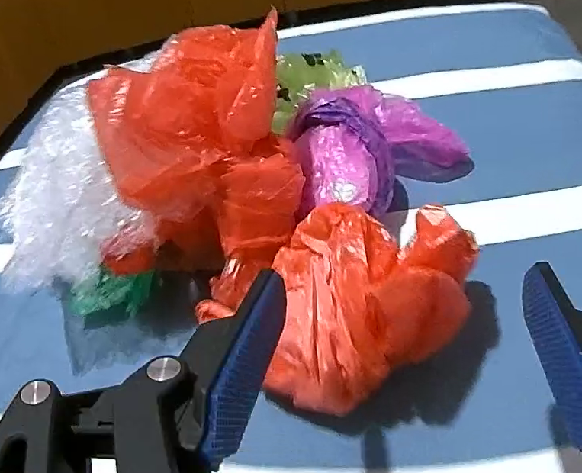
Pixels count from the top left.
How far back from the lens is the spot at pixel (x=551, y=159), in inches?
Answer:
8.8
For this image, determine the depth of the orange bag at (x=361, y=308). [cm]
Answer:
14.3
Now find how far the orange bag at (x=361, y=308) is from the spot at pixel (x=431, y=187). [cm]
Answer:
11.7
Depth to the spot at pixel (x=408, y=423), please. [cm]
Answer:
16.2
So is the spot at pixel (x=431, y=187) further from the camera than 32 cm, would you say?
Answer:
no
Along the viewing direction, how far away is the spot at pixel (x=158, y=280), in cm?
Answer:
24.7
